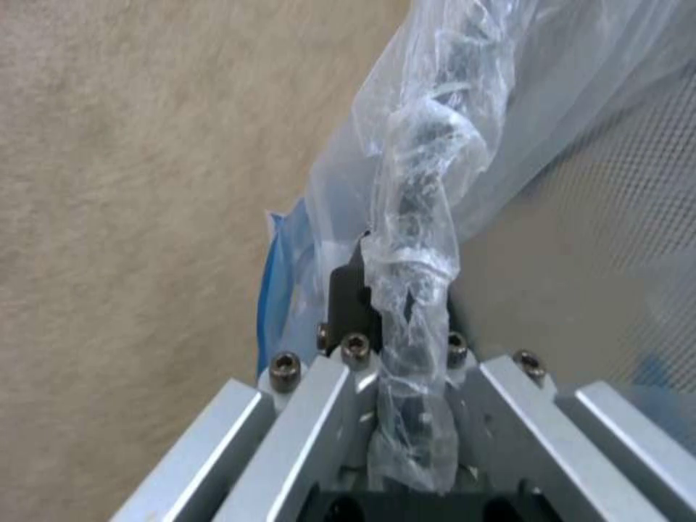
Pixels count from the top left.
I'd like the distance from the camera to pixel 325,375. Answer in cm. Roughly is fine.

~9 centimeters

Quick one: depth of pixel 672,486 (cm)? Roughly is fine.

~6 centimeters

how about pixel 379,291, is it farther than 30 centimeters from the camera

no

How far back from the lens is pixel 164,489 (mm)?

~64 millimeters

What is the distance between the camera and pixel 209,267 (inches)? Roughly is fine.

~15 inches

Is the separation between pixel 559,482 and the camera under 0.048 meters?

no

